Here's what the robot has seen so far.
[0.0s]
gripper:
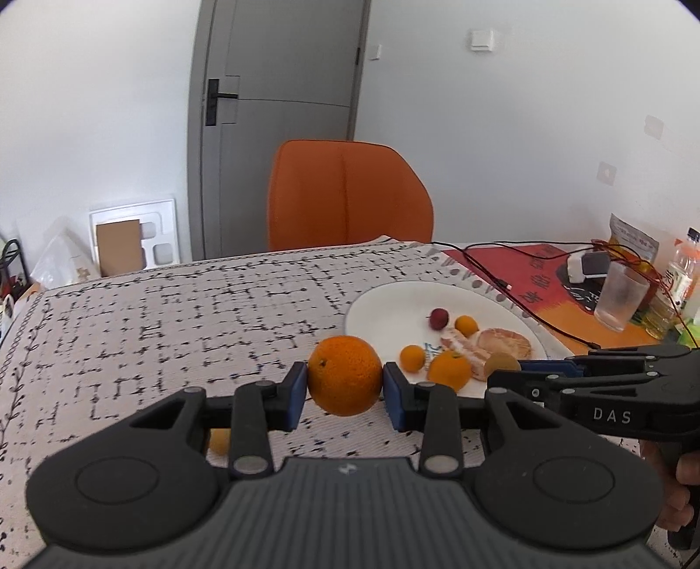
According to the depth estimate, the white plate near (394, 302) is 14.1 in from the camera.
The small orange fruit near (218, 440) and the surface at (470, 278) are 16.3 in apart.
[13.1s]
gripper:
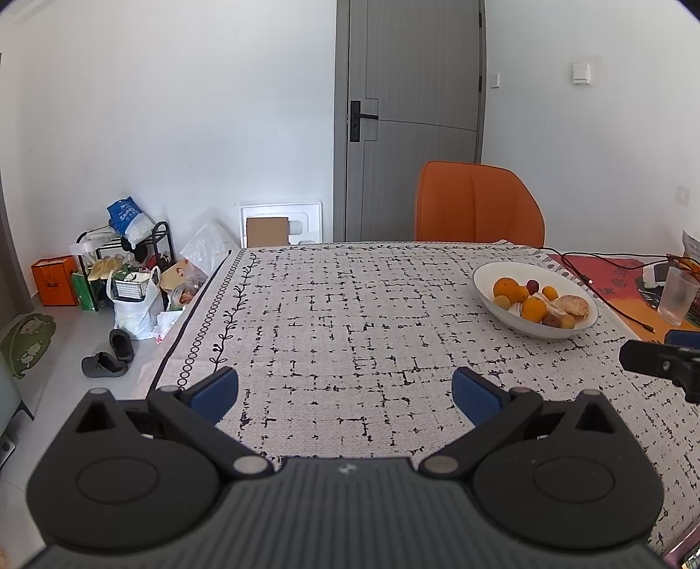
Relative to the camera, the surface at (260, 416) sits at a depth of 10.8 in.
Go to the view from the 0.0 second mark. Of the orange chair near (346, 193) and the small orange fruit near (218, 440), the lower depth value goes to the small orange fruit.
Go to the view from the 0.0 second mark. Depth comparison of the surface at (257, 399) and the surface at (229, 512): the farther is the surface at (257, 399).
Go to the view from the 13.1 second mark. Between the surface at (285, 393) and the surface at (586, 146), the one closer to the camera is the surface at (285, 393).
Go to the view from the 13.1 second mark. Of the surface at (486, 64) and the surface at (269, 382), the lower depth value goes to the surface at (269, 382).
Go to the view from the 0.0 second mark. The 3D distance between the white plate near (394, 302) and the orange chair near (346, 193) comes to 21.1 in.
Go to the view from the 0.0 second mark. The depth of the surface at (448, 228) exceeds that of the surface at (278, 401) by 43.9 in.
